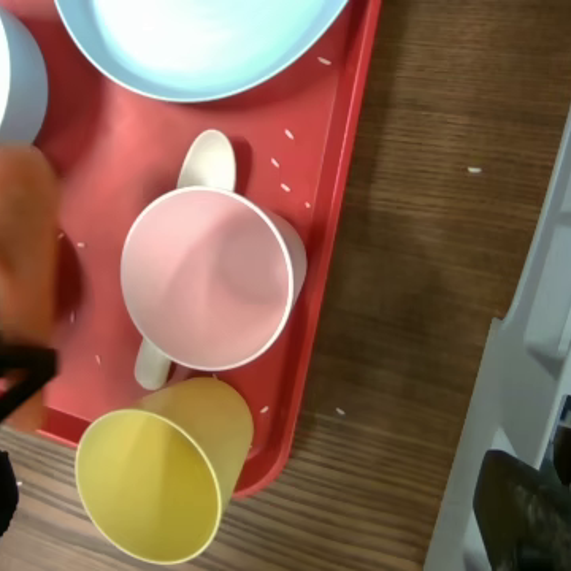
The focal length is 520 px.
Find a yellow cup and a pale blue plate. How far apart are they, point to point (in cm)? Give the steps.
Yellow cup: at (160, 454), depth: about 29.6 cm
Pale blue plate: at (189, 49), depth: about 28.2 cm
Difference across the image: about 22.8 cm
Depth difference = 29.6 - 28.2 = 1.4 cm
Distance = sqrt(difference across the image^2 + depth difference^2) = sqrt(22.8^2 + 1.4^2) = 22.8 cm
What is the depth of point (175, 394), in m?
0.264
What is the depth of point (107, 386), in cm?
33.6
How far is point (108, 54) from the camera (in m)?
0.292
